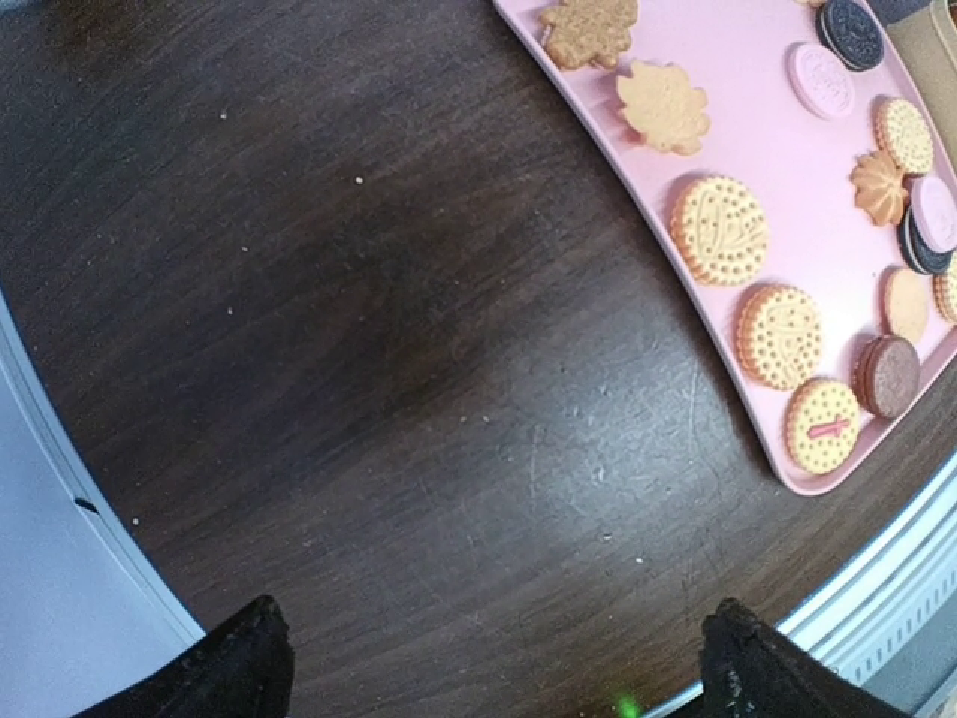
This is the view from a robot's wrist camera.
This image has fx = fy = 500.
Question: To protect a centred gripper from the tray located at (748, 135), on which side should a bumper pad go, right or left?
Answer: Right.

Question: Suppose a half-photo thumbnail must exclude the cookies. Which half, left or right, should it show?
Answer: Left.

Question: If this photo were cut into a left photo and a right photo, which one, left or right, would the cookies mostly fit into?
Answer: Right.

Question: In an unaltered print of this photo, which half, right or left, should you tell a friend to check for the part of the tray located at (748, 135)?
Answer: Right.

